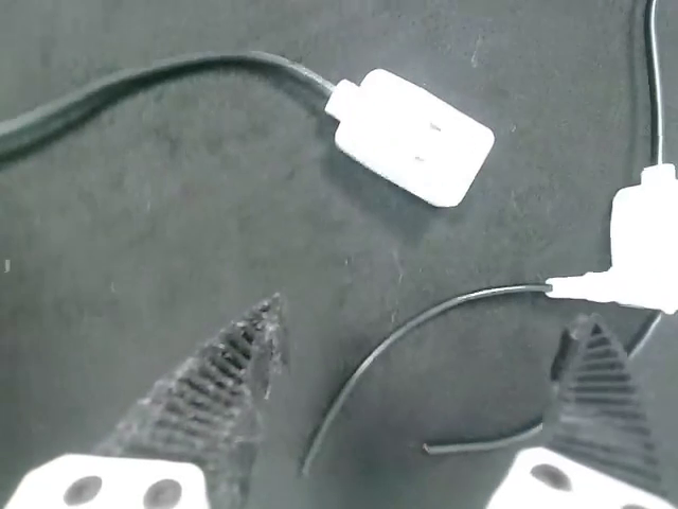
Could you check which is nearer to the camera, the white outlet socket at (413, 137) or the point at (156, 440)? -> The point at (156, 440).
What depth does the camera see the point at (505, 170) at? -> 19.5 centimeters.
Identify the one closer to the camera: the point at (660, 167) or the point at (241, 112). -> The point at (241, 112).
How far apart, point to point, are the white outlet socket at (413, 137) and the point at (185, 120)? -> 8.1 centimeters.
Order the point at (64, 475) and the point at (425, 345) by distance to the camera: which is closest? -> The point at (64, 475).
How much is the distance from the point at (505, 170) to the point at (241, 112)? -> 10.6 centimeters.
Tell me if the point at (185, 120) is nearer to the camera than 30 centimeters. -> Yes.
